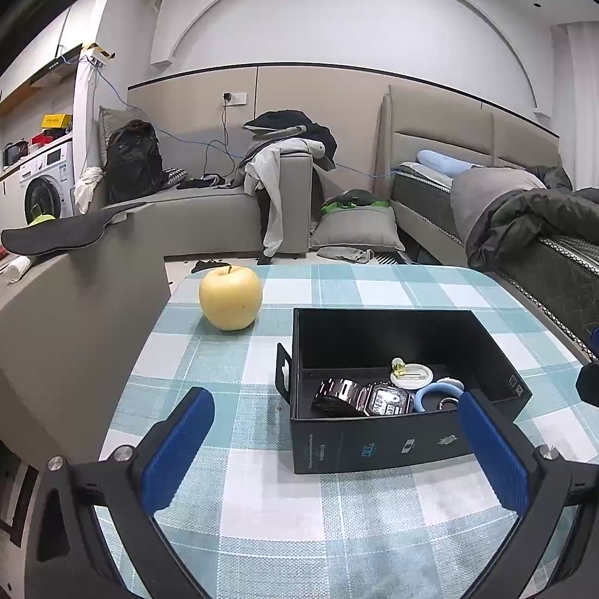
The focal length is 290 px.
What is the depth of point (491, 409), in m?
0.088
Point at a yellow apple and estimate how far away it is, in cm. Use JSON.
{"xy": [231, 297], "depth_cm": 28.8}
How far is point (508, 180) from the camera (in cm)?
78.6
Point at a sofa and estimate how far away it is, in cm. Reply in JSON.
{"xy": [223, 214], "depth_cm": 118.2}
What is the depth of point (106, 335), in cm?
26.2
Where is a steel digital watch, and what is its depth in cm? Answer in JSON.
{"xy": [372, 398], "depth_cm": 22.6}
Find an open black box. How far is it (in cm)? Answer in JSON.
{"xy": [381, 441], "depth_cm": 16.7}
